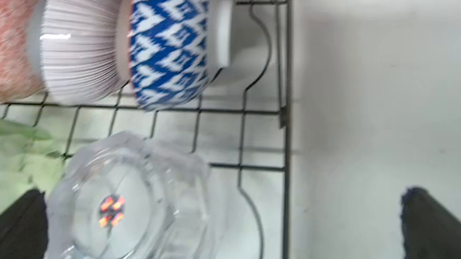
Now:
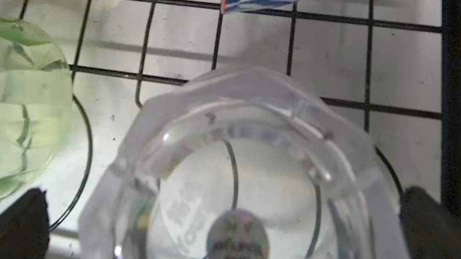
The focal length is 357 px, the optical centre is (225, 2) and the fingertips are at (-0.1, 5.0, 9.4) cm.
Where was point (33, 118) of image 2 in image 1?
[35, 182]
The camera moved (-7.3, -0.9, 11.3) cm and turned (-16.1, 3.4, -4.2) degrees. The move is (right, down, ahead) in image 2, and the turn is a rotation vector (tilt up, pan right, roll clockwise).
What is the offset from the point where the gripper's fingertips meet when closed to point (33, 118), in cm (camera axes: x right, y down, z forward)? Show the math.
Same point in image 1: (35, 182)
Lens distortion: small, but non-square pixels can throw off triangulation
Estimated depth ≈ 14.8 cm
Right of the camera ≈ -8.0 cm
Down from the camera ≈ 4.5 cm
Offset = (right, down, depth) − fingertips = (-8.0, 4.5, 14.8) − (-0.1, 5.0, 9.4) = (-7.9, -0.5, 5.4) cm
Would closing now pinch that exact spot? no
